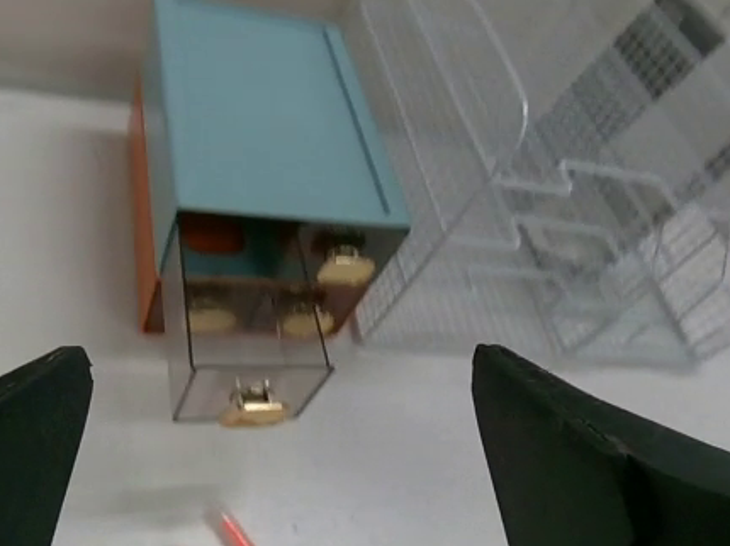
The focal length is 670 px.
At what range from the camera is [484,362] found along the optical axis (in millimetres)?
140

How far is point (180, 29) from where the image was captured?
49.2 cm

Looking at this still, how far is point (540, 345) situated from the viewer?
0.66 meters

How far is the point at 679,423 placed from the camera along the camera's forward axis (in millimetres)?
665

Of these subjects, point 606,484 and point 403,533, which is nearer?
point 606,484

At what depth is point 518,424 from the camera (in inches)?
4.66

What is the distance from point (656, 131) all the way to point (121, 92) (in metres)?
0.52

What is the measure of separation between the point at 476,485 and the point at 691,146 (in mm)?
365

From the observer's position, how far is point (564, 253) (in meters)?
0.76

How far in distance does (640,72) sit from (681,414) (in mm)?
338

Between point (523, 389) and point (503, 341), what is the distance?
0.53 meters

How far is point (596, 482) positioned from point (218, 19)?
51.0 centimetres

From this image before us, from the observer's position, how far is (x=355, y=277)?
46.0 cm

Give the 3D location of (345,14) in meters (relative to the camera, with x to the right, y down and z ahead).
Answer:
(-0.020, -0.254, 0.656)

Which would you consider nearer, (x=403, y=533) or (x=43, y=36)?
(x=403, y=533)

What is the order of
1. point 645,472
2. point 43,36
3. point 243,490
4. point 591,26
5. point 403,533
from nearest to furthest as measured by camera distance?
point 645,472, point 243,490, point 403,533, point 43,36, point 591,26

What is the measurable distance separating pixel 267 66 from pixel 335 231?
0.514 ft

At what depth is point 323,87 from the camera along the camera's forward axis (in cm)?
51.9

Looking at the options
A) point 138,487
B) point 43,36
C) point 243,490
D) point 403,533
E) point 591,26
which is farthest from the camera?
point 591,26

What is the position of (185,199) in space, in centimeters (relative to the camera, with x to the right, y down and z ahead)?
(-10.7, -4.4, 38.7)

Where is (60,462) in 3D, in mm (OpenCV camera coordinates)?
(-61, 38, 126)

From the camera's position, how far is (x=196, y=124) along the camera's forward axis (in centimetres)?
43.3

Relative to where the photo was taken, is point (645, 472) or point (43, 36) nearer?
point (645, 472)
